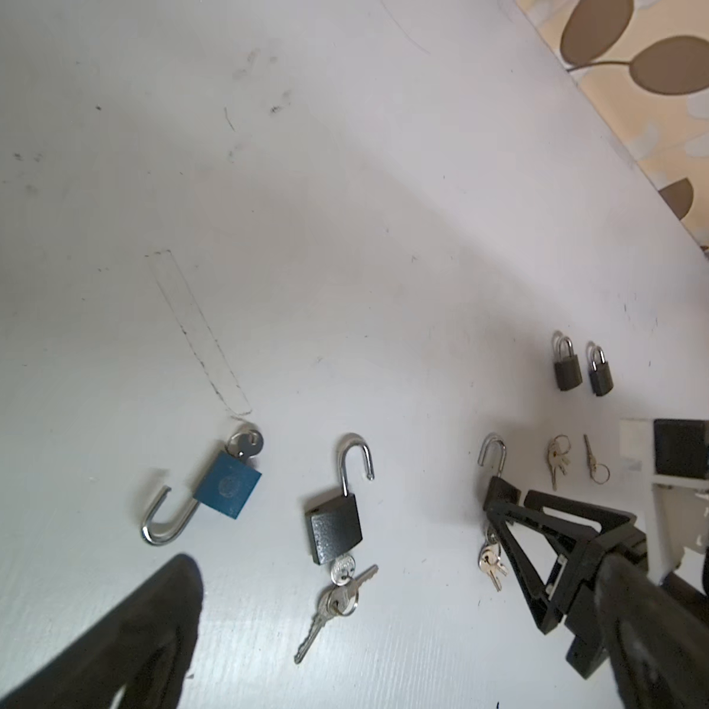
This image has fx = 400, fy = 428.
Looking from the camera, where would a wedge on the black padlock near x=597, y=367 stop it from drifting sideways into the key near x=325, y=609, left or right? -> Left
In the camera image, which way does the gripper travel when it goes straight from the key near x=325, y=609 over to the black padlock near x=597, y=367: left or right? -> Right
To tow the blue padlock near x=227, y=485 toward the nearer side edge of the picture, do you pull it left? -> Yes
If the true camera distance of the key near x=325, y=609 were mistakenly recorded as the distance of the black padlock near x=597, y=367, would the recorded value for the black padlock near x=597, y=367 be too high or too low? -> Too low
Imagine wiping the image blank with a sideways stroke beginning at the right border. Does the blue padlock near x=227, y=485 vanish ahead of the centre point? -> No
